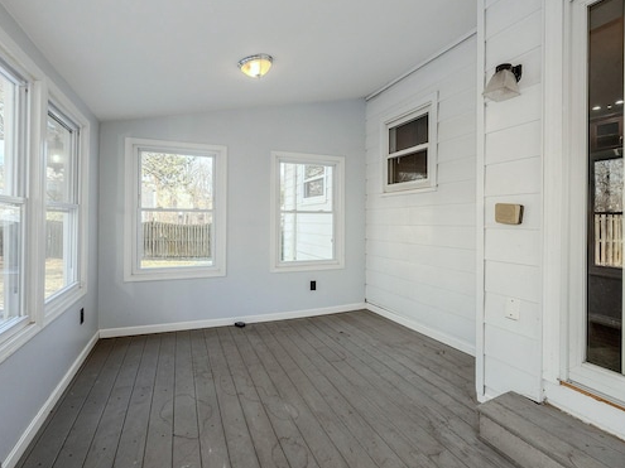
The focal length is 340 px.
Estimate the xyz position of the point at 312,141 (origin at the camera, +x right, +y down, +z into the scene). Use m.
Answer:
(0.00, -1.20, 4.40)

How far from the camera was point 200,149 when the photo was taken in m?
3.87

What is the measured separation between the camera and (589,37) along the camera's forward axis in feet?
5.60

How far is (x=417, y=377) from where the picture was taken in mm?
2715

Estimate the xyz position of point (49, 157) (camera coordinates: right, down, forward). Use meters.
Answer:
(-1.89, -0.56, 2.47)

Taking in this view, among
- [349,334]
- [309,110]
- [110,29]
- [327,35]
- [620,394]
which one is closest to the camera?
[620,394]

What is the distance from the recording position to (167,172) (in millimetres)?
3856

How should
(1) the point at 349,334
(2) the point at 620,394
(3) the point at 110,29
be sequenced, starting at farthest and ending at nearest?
(1) the point at 349,334, (3) the point at 110,29, (2) the point at 620,394

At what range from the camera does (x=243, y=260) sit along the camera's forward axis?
413 centimetres

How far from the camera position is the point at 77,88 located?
269 centimetres

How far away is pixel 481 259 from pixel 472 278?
3.09ft

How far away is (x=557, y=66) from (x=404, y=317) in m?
2.91

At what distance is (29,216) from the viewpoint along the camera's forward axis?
6.63ft

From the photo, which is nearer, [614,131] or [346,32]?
[614,131]

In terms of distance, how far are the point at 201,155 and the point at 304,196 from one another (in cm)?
139

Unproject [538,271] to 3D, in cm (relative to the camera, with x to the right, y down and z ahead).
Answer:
(125, 21, 188)

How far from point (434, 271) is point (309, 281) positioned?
5.29ft

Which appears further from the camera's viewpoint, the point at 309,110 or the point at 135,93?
the point at 309,110

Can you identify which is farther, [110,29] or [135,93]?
[135,93]

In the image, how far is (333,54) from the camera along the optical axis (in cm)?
286

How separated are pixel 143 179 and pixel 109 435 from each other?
257cm

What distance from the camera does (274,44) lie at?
246 cm

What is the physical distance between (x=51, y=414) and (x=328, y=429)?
1.75m
